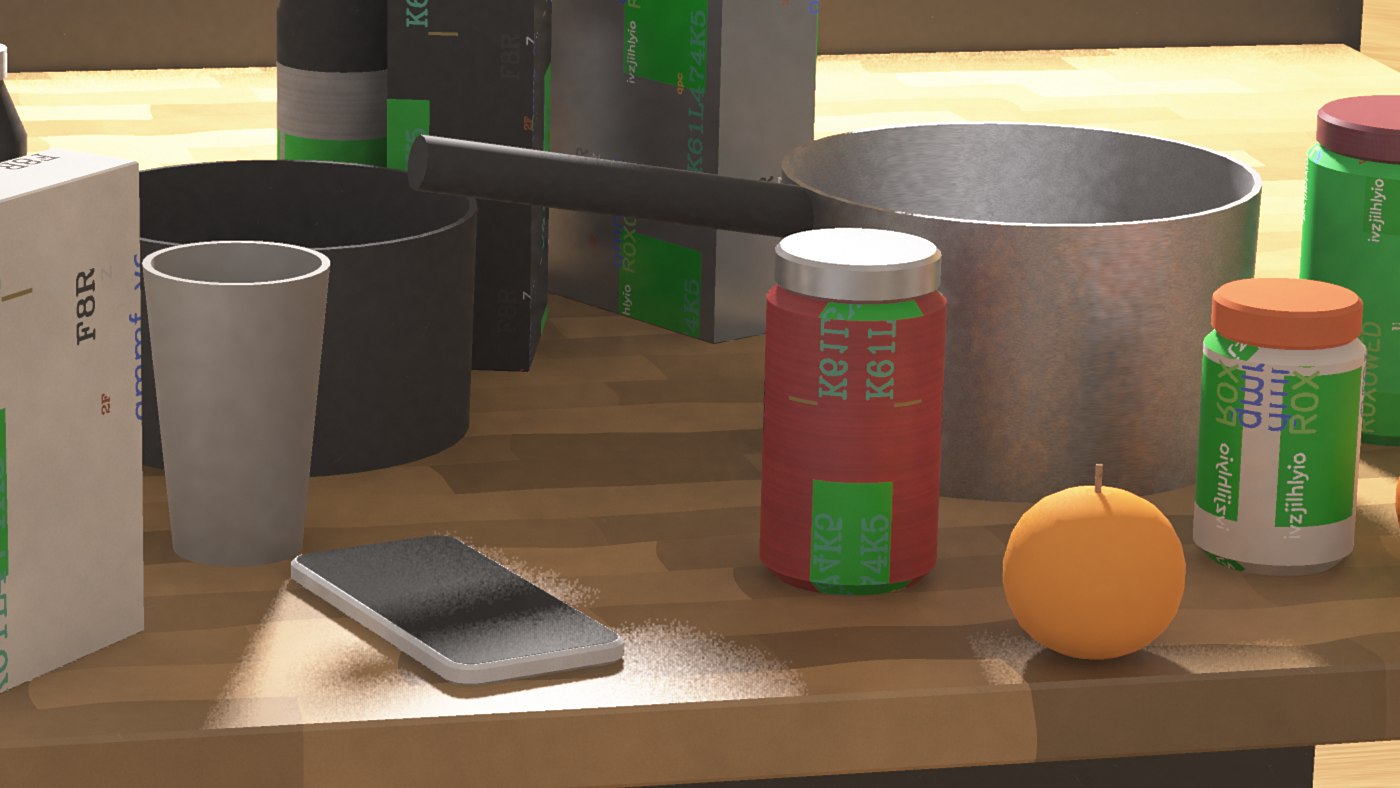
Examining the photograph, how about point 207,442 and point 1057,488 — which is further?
point 1057,488

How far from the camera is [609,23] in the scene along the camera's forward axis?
1999mm

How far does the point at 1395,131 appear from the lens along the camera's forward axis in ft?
5.927

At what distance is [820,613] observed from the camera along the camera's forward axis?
5.269 ft

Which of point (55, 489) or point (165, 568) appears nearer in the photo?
point (55, 489)

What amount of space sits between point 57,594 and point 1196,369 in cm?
49.7

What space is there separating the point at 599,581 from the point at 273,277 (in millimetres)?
174

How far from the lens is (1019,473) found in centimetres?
174.6

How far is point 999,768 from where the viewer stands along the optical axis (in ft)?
9.221

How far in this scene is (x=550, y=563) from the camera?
65.23 inches

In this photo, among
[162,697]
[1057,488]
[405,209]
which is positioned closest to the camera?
[162,697]

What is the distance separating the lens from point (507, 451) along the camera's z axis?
1803 mm

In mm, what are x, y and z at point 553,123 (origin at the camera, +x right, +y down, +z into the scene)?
(-69, -127, 2041)

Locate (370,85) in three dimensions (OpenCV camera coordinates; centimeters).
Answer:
(-15.0, -14.1, 198.6)

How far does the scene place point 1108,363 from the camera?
1738 millimetres

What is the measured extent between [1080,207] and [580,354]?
0.235m

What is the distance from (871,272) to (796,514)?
0.320 ft
